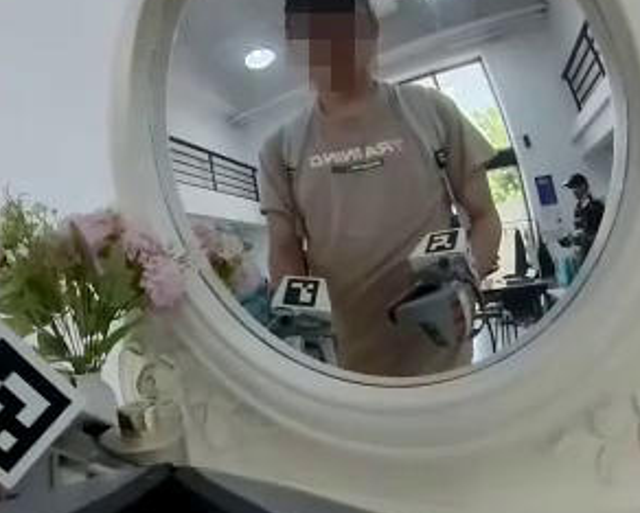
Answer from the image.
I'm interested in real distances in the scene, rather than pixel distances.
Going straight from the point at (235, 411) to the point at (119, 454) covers 14.4 cm.
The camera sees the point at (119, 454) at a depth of 15.8 cm.
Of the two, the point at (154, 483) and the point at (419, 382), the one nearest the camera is the point at (154, 483).
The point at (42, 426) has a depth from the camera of 10.4 cm.
